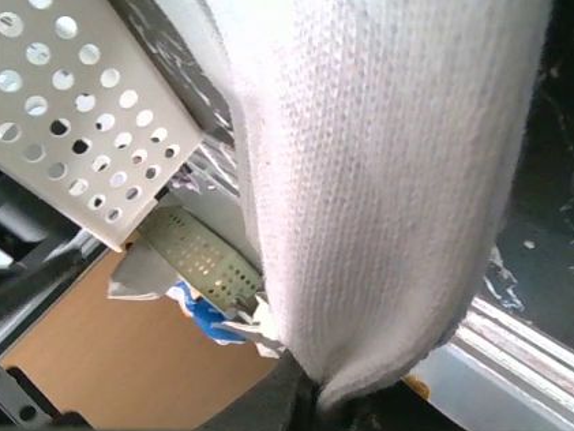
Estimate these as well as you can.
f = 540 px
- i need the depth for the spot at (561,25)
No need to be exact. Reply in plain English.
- Approximately 0.07 m.
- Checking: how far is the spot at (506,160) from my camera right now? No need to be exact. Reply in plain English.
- That's 0.07 m.
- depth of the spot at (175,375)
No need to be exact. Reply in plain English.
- Its depth is about 1.08 m.
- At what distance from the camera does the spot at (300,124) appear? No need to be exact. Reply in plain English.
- About 0.09 m from the camera.
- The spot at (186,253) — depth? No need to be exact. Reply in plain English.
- I'd estimate 0.86 m.
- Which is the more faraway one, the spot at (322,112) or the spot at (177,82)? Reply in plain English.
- The spot at (177,82) is more distant.
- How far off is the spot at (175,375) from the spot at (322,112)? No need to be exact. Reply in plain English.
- 1.08 m
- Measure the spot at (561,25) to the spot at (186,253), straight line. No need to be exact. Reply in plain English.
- About 0.81 m, straight-line.
